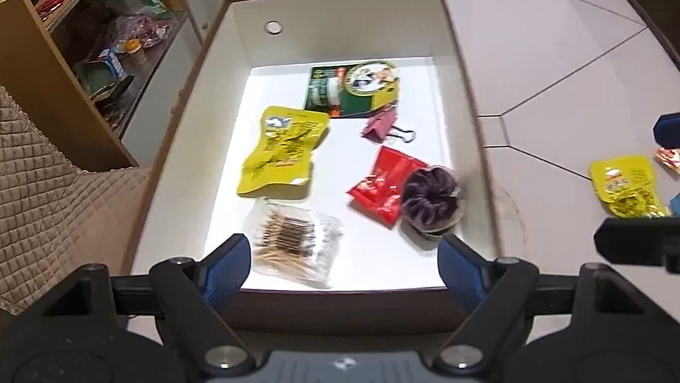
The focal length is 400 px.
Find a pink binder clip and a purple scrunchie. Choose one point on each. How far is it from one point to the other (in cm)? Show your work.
Pink binder clip: pixel (383, 129), depth ≈ 42.5 cm
Purple scrunchie: pixel (430, 199), depth ≈ 33.4 cm
Gap in the image plane ≈ 7.0 cm
Depth gap = 42.5 - 33.4 = 9.1 cm
Straight-line distance = sqrt(gap in the image plane^2 + depth gap^2) = sqrt(7.0^2 + 9.1^2) = 11.5 cm
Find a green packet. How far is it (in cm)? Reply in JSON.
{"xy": [354, 84], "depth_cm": 48.1}
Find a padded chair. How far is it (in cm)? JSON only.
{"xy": [1, 145], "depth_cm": 63.7}
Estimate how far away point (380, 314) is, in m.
0.242
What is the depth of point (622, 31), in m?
0.523
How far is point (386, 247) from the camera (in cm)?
35.0
